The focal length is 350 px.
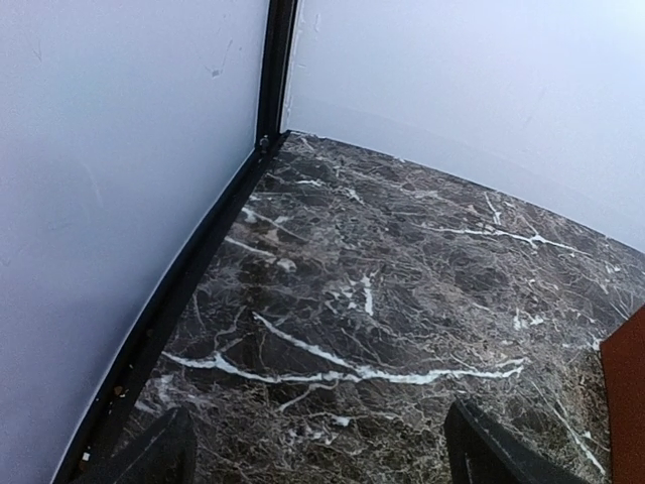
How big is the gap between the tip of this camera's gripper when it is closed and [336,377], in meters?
0.135

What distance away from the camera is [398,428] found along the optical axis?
0.658 feet

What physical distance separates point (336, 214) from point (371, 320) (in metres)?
0.124

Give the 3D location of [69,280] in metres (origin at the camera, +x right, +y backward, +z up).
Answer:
(-0.146, -0.170, -0.022)

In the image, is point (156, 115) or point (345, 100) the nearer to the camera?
point (156, 115)

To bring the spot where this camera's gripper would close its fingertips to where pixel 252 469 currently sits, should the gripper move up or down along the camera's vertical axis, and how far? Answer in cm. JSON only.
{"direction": "down", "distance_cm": 7.7}

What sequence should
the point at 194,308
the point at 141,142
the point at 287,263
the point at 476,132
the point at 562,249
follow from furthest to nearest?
the point at 476,132, the point at 562,249, the point at 287,263, the point at 194,308, the point at 141,142

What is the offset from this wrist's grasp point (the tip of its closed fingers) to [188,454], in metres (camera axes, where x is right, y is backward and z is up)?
(-0.040, 0.007, -0.009)

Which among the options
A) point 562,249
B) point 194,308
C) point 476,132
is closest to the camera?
point 194,308

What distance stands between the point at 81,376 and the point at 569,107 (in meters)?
0.612

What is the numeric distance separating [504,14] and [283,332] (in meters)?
0.438

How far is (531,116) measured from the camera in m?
0.391

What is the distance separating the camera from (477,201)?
1.361 feet

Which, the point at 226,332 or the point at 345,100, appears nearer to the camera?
the point at 226,332

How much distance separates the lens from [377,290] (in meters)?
0.283

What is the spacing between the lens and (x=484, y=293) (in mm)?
299

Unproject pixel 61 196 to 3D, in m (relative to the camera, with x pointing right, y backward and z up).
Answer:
(-0.136, -0.151, 0.026)

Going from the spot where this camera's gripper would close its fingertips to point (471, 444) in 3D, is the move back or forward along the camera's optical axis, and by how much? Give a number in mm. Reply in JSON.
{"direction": "back", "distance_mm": 18}

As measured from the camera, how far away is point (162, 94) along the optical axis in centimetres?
22.2

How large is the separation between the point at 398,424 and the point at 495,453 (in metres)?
0.158

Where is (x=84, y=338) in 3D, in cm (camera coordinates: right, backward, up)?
(-15.4, -19.1, -6.3)

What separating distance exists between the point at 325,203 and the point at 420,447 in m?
0.246

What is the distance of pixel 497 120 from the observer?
1.351ft

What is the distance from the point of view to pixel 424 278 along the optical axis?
0.990 ft

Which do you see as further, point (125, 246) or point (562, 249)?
point (562, 249)

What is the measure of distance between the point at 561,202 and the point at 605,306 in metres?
0.207

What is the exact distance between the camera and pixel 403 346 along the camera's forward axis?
0.812 ft
